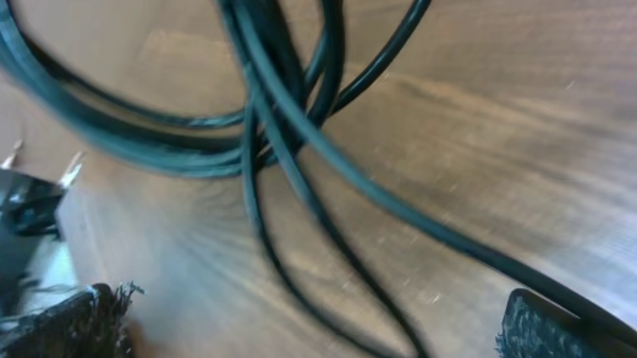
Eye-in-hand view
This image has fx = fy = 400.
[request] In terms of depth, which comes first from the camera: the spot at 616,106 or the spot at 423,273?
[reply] spot at 616,106
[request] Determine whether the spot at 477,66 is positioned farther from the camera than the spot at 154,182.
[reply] Nope.
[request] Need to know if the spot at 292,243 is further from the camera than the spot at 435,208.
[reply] Yep.
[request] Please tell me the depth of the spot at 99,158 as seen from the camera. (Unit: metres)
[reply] 0.745
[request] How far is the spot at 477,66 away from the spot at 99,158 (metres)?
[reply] 0.707
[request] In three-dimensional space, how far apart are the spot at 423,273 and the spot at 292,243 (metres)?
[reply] 0.120
